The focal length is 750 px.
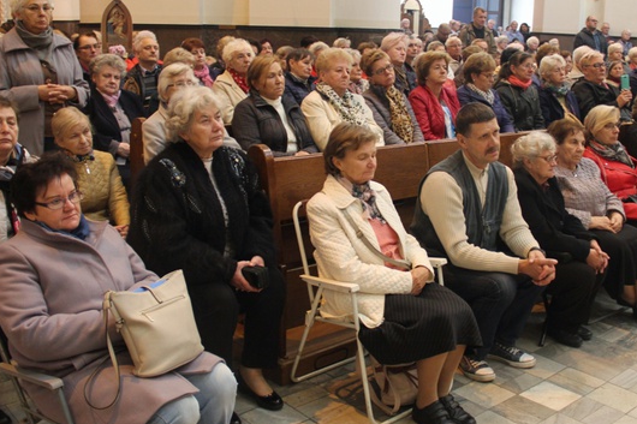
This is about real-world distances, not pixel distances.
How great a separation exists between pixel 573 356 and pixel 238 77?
288cm

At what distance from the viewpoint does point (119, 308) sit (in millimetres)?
2394

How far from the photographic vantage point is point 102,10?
414 inches

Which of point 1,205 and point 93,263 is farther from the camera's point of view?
point 1,205

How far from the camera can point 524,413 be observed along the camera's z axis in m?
3.48

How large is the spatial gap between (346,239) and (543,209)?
1.44 meters

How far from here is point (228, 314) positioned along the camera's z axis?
324cm

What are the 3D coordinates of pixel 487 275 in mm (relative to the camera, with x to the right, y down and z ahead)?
(846, 319, 3739)

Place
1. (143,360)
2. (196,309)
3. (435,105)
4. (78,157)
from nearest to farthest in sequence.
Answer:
(143,360)
(196,309)
(78,157)
(435,105)

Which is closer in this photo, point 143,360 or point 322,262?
point 143,360

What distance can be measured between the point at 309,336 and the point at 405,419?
2.51 ft

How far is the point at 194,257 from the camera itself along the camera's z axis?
10.6 ft

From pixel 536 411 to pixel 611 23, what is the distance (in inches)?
527

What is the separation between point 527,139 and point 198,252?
1990 millimetres

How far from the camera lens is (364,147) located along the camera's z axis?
338 cm

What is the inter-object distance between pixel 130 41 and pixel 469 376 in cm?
724

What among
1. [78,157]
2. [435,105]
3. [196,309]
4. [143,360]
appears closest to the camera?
[143,360]

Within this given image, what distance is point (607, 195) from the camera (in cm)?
472

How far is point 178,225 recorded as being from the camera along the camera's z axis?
10.6ft

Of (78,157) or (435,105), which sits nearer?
(78,157)

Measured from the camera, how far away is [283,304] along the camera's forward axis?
352cm

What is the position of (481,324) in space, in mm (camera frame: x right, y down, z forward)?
(824, 572, 3780)

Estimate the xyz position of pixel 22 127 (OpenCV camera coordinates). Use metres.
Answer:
(-1.68, -0.48, 4.36)
